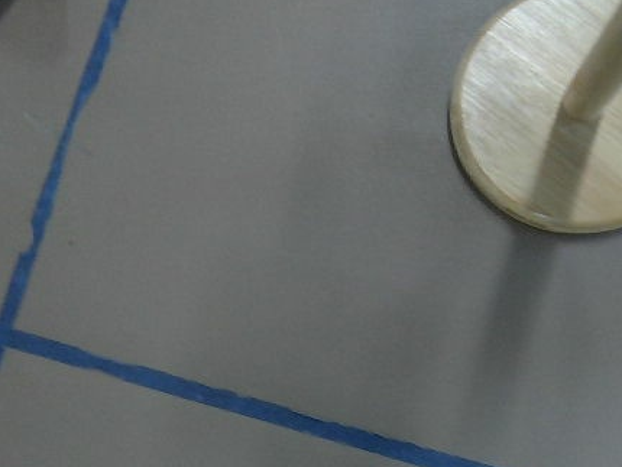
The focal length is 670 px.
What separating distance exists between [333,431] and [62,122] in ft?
0.738

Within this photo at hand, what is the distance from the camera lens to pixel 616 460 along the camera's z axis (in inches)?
12.42

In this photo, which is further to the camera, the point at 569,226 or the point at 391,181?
the point at 391,181

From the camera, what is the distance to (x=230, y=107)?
14.78 inches

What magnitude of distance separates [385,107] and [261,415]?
17.6cm

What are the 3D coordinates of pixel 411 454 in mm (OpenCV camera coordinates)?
(51, 112, 330)

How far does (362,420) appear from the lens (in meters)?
0.336

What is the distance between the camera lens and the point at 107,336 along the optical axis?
0.362 m

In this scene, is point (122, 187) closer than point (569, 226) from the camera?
No

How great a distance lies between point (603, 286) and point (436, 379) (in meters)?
0.098

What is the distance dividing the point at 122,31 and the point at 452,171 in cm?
20.1

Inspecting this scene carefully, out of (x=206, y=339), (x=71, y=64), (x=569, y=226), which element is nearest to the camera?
(x=569, y=226)

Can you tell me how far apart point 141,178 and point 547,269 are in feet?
0.730

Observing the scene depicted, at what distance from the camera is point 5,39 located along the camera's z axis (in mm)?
401

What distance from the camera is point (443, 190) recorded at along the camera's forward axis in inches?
13.82

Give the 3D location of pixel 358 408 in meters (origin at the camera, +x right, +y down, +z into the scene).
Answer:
(0.024, 0.090, 0.338)

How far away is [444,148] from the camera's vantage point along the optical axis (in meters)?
0.355

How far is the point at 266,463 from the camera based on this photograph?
0.339 meters

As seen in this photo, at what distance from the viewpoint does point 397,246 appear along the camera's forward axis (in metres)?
0.349

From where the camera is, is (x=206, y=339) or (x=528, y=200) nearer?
(x=528, y=200)

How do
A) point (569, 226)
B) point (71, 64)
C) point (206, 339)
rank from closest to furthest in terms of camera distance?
point (569, 226) → point (206, 339) → point (71, 64)

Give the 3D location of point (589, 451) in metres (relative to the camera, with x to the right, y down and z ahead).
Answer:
(0.139, 0.109, 0.318)

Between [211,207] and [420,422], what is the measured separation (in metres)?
0.158
